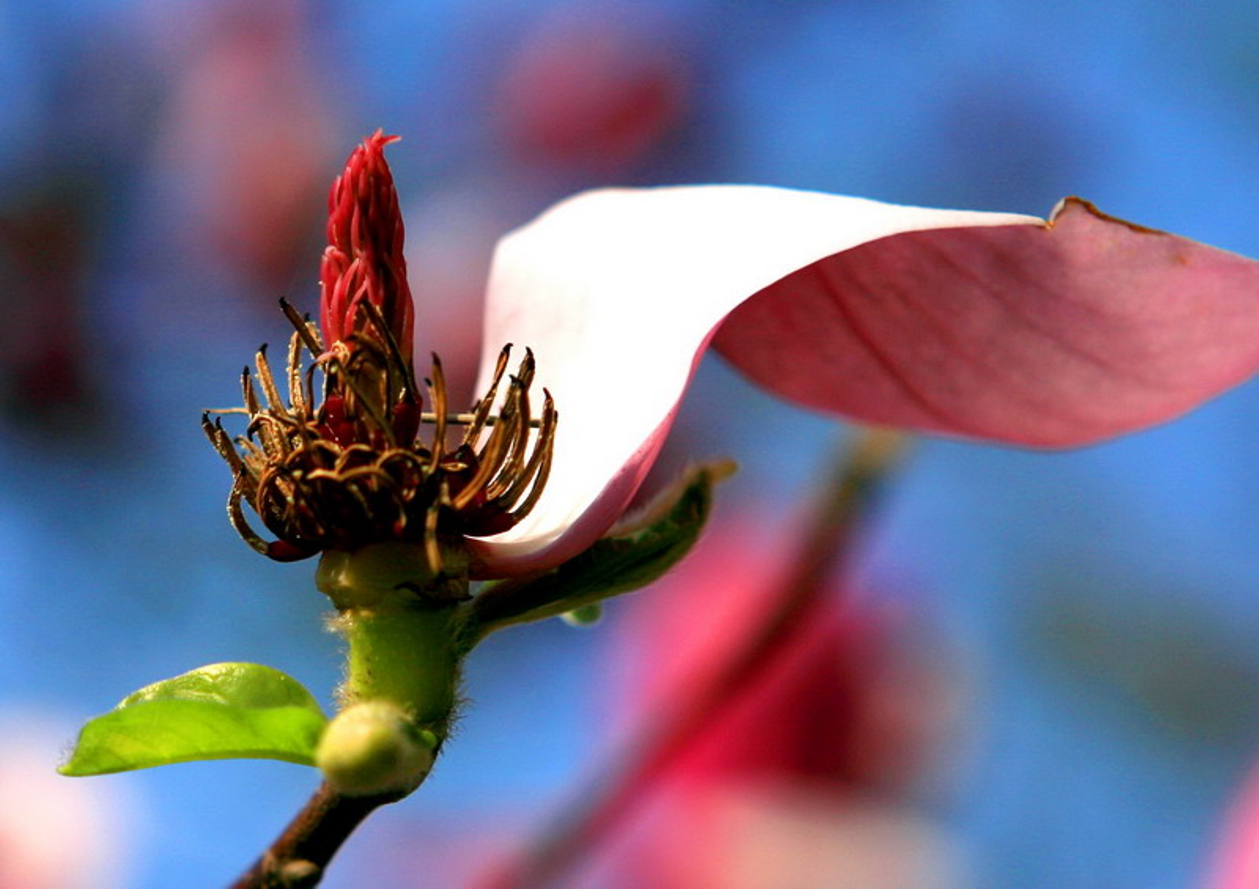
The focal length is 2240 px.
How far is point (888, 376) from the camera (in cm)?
22.7
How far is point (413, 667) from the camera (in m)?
0.196
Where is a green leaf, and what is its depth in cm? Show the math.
Position in the image: (203, 721)
Edge pixels: (77, 743), (317, 705)
Size in the image = sqrt((317 - 77)^2 + (743 - 705)^2) = 243 px
Physical size: about 2.0 cm
Depth = focal length * physical size / size in the image = 2240 * 2.0 / 243 = 18.4 cm
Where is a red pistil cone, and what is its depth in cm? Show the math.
Position in the image: (365, 250)
Edge pixels: (364, 331), (365, 139)
Size in the image = sqrt((365 - 364)^2 + (331 - 139)^2) = 192 px
Physical size: about 1.7 cm
Depth = focal length * physical size / size in the image = 2240 * 1.7 / 192 = 19.8 cm
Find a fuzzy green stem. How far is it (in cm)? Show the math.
Position in the image: (376, 697)
Edge pixels: (310, 886), (424, 553)
Size in the image = sqrt((424 - 310)^2 + (886 - 553)^2) = 352 px
Physical size: about 3.1 cm
Depth = focal length * physical size / size in the image = 2240 * 3.1 / 352 = 19.7 cm
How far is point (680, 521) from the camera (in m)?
0.207
